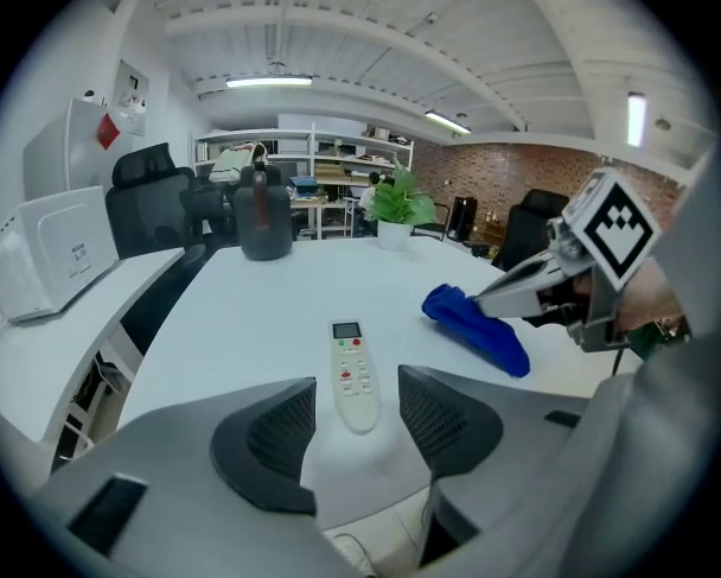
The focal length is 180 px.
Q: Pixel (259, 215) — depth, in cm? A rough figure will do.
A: About 30 cm.
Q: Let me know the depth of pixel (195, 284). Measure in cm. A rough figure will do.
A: About 28 cm.
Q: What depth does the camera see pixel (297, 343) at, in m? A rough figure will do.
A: About 0.20 m.
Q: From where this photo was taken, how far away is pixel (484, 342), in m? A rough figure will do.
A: About 0.18 m.
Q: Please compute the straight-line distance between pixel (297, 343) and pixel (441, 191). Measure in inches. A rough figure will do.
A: About 216 in.
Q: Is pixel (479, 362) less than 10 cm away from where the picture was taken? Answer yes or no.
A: No.
